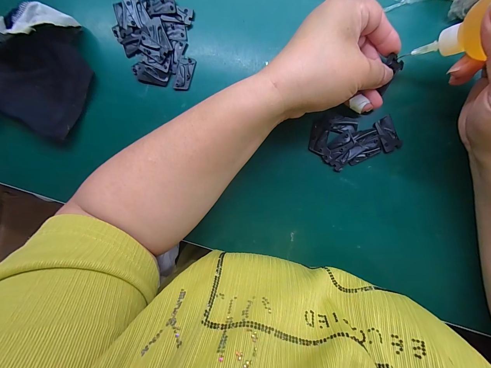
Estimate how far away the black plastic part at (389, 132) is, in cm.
24.2
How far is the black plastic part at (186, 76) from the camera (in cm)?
26.1
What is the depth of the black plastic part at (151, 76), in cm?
26.3
